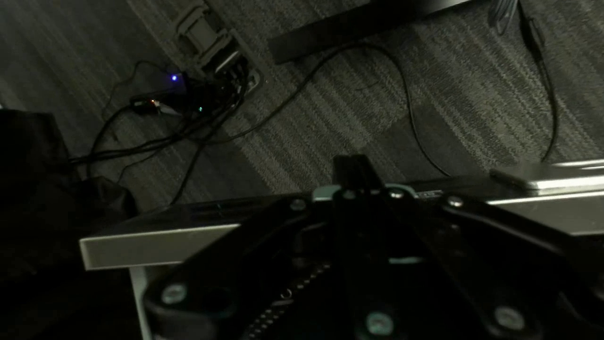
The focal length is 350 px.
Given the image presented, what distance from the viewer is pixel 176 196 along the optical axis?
1.238m

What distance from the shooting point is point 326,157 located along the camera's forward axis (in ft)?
3.613

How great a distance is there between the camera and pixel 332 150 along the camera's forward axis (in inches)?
43.10

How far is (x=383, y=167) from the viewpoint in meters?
1.061

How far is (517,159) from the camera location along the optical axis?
38.47 inches

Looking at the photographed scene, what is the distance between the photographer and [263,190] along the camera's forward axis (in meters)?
1.162
